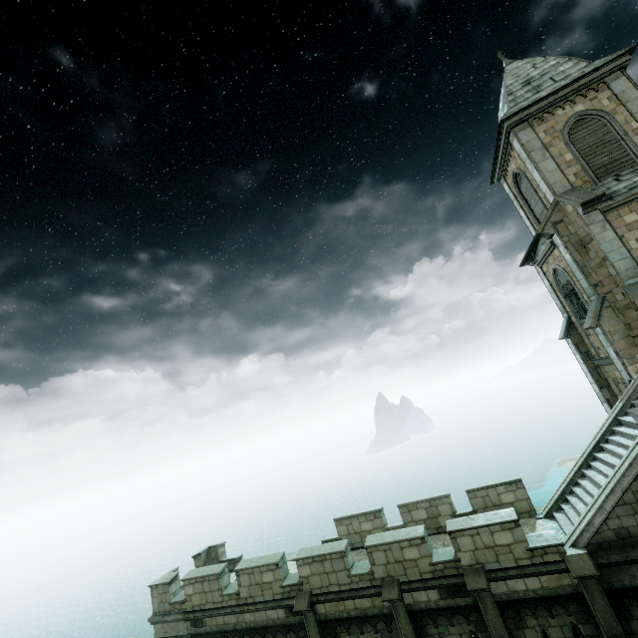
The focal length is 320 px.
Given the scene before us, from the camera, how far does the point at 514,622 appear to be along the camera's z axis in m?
9.73

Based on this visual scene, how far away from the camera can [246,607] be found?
12.8 metres

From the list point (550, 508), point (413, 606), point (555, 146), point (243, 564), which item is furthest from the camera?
point (555, 146)

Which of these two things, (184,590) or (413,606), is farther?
(184,590)

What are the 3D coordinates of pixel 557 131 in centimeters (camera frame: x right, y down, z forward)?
(1169, -920, 1562)

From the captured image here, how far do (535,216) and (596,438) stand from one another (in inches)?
484

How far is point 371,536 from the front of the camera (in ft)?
39.1

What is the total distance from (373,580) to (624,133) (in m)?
21.5

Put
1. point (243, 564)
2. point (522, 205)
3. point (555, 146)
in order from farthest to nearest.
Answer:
point (522, 205) → point (555, 146) → point (243, 564)

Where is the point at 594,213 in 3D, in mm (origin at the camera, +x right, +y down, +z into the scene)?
(11867, -4528, 13734)

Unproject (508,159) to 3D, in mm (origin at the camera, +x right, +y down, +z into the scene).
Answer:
(10911, -9193, 18328)

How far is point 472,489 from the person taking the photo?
1342 cm

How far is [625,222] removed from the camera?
13.3m

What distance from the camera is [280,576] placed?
497 inches

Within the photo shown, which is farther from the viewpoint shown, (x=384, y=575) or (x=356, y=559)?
(x=356, y=559)

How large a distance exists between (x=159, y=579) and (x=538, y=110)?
2942cm

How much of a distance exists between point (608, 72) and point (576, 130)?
282cm

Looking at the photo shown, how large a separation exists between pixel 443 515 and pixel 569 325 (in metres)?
12.2

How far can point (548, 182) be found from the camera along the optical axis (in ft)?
50.4

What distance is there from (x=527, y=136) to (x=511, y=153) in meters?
1.60

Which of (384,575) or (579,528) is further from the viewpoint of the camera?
(384,575)

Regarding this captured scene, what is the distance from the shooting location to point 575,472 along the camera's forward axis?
39.4 ft

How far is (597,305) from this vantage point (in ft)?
45.3
